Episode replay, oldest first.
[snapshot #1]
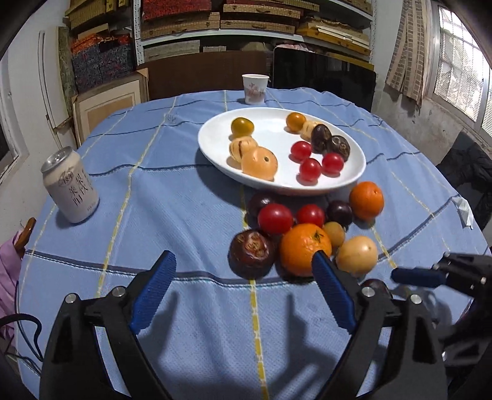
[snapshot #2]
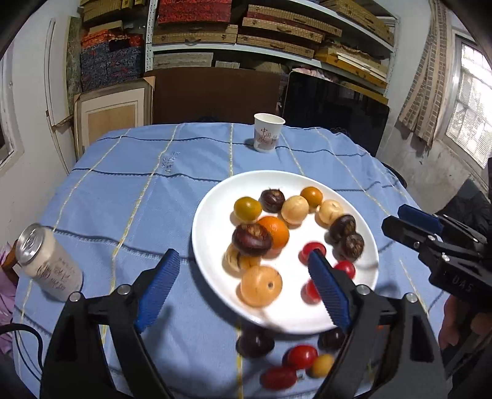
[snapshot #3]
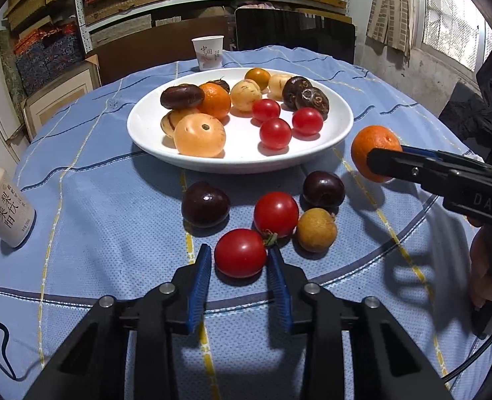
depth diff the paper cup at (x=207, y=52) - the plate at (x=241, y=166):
8.8 in
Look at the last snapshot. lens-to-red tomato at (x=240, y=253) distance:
4.3 in
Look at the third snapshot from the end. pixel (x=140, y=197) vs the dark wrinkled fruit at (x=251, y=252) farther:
pixel (x=140, y=197)
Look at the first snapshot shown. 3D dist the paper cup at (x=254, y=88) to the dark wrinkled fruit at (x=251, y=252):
17.5 in
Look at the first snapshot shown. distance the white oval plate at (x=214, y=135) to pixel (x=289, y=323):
10.8 in
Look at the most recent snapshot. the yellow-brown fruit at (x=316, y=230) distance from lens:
4.7 in
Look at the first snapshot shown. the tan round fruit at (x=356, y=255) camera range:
5.4 in
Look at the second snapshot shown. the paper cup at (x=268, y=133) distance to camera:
16.0 in
